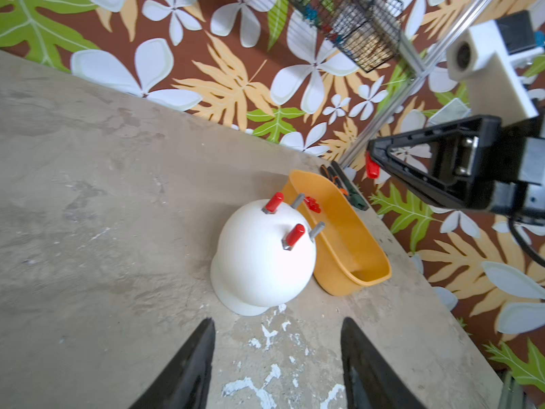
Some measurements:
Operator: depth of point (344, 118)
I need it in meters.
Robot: 0.780 meters
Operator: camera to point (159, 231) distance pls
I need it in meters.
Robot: 0.293 meters
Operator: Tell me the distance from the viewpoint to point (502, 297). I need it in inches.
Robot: 22.3 inches
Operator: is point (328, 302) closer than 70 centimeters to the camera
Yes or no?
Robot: Yes
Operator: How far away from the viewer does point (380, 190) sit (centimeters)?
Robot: 83.6 centimeters
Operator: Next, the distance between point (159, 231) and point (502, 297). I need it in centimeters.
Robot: 80.3 centimeters
